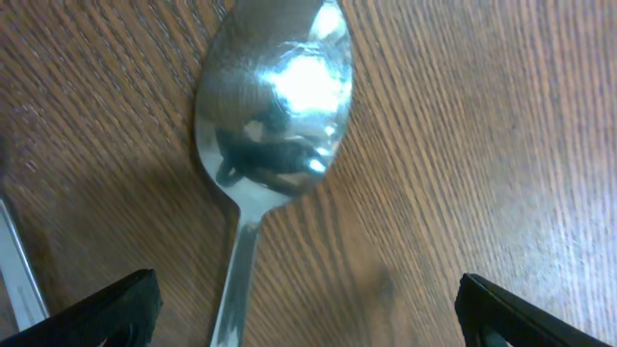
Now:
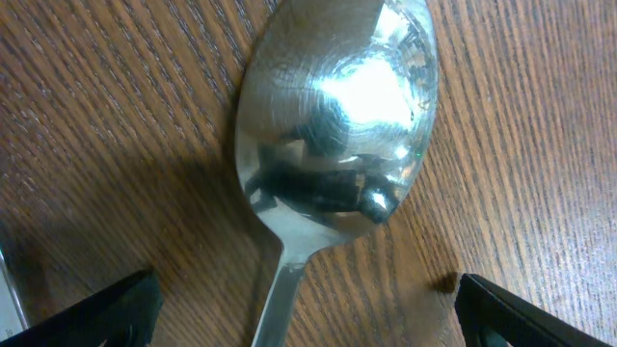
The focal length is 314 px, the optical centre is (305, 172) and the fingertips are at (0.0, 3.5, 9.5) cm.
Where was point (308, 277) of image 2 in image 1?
[267, 238]
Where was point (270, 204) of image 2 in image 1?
[228, 176]
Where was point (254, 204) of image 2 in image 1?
[215, 178]
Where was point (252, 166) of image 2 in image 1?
[212, 144]
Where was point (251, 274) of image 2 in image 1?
[220, 237]
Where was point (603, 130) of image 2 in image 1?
[496, 111]
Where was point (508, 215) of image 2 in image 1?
[428, 183]
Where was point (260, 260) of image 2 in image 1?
[227, 226]
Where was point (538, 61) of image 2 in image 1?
[438, 56]
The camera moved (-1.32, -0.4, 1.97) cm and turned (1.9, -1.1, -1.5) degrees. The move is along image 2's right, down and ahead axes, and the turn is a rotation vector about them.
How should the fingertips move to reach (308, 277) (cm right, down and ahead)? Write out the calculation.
In image 1: (267, 238)
Lens distortion: small
Without the rotation = (267, 238) rotated by (-1.9, 1.1, 1.5) degrees = (271, 248)
Parallax in x = 271 − 308 = -37 px
Pixels from centre = 271 − 305 = -34 px
Depth = (focal length × move right − pixels from centre × move ahead) / parallax = (314 × (-1.32) − (-34) × 1.97) / (-37) = (-414.48 − (-66.98)) / (-37) = -347.5 / (-37) = 9.4 cm
Right of the camera = (x − centre x) × depth / focal length = (308 − 305) × 9.4 / 314 = 0.1 cm
Down from the camera = (y − centre y) × depth / focal length = (277 − 172) × 9.4 / 314 = 3.1 cm
From the fingertips = (right, down, depth) − fingertips = (0.1, 3.1, 9.4) − (0.0, 3.5, 9.5) = (0.1, -0.4, -0.1) cm
Would closing now pinch that exact spot? yes
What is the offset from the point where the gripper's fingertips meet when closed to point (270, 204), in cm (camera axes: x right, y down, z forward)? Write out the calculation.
In image 1: (228, 176)
Lens distortion: small
Without the rotation = (228, 176) rotated by (-1.9, 1.1, 1.5) degrees = (234, 184)
Parallax in x = 234 − 270 = -36 px
Pixels from centre = 234 − 305 = -71 px
Depth = (focal length × move right − pixels from centre × move ahead) / parallax = (314 × (-1.32) − (-71) × 1.97) / (-36) = (-414.48 − (-139.87)) / (-36) = -274.61 / (-36) = 7.6 cm
Right of the camera = (x − centre x) × depth / focal length = (270 − 305) × 7.6 / 314 = -0.8 cm
Down from the camera = (y − centre y) × depth / focal length = (204 − 172) × 7.6 / 314 = 0.8 cm
From the fingertips = (right, down, depth) − fingertips = (-0.8, 0.8, 7.6) − (0.0, 3.5, 9.5) = (-0.8, -2.7, -1.9) cm
Would closing now pinch that exact spot? no
